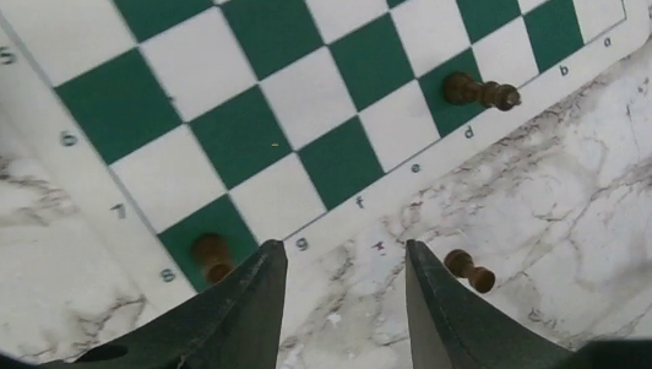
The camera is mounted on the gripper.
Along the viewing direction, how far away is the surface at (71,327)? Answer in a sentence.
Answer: From the lens, the surface at (71,327) is about 0.25 meters away.
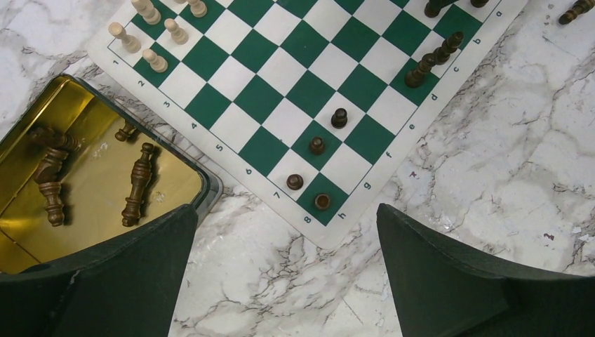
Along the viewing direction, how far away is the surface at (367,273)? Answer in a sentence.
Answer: From the lens, the surface at (367,273) is about 0.28 meters away.
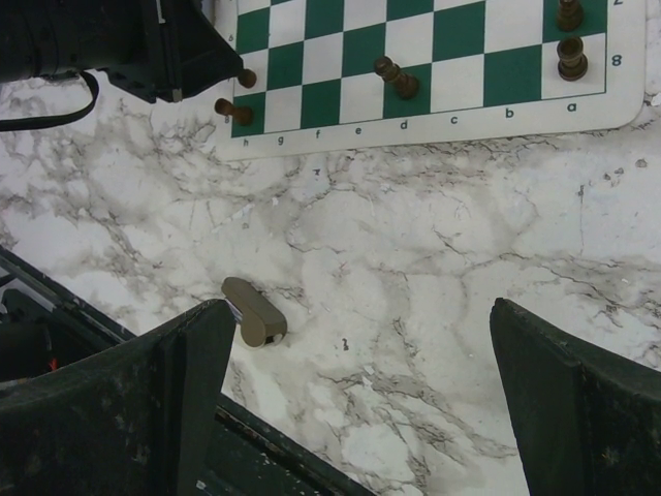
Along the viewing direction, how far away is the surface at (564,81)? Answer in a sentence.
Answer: From the lens, the surface at (564,81) is about 0.27 meters away.
